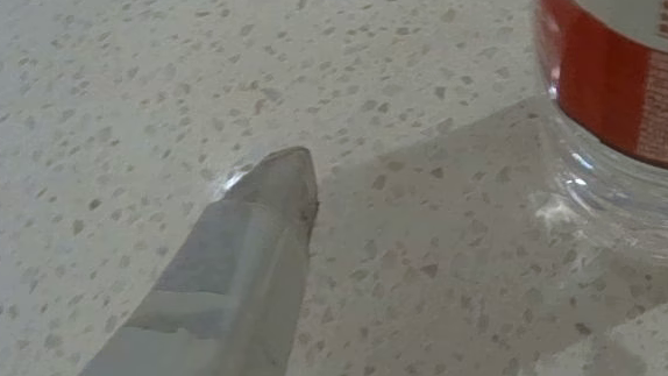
- What's the camera's distance to point (460,20)? Answer in mm. Number only.
= 221
- Any idea how far point (185,116) is from point (568,30)? Answer in mm. Number only.
= 146
- How much is the distance from point (235,158) to point (162,98)? Answer in mm. Number only.
= 33
- Depth of point (596,277) from the viewer? Answer in mm. Number only.
= 178
- Estimate the camera's range to point (185,116). Answer in mm. Number only.
= 232
- How far off is point (235,158) from whoever took this picture? Answer in mm. Number only.
= 222
- If I'm looking through this camera, how far away is point (568,30)? Answer in mm. Number only.
= 107
